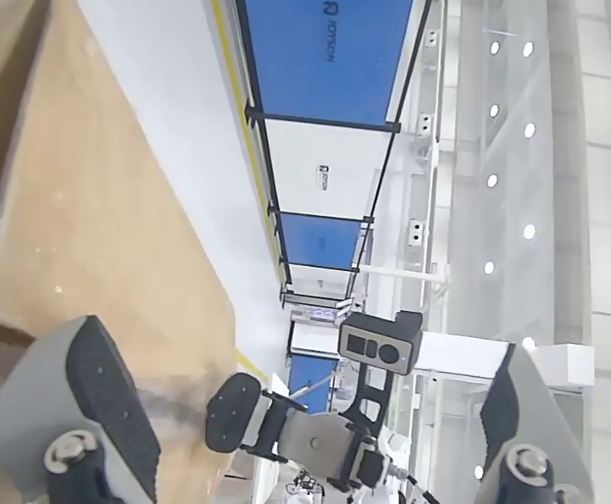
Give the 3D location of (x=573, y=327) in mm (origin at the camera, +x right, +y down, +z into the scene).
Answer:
(3541, 972, 5189)

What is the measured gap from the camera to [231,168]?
3.159 meters

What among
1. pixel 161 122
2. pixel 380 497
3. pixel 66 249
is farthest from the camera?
pixel 161 122

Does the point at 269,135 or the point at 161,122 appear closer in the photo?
the point at 161,122

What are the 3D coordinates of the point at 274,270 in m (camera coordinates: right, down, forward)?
(-0.406, 0.246, 5.383)

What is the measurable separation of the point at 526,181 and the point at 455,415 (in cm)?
371.5

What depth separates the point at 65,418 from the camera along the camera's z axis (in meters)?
0.077

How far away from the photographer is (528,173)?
6.252 meters

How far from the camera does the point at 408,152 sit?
21.870 feet

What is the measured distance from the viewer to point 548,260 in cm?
568.1

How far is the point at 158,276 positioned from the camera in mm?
214

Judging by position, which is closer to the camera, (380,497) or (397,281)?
(380,497)

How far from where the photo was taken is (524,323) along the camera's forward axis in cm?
553.4

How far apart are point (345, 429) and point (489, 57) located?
327.80 inches

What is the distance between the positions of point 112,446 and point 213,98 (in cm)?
279.9

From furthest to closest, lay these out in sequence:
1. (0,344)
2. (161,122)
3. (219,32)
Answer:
(219,32) → (161,122) → (0,344)

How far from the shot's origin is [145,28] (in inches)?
70.23

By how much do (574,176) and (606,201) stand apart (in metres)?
0.723

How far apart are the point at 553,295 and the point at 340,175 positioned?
359.9 cm

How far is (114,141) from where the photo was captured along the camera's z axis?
0.172m

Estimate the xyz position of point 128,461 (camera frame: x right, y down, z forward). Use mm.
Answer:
(-39, 46, 82)

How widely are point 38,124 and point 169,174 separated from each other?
2126mm

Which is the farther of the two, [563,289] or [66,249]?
[563,289]
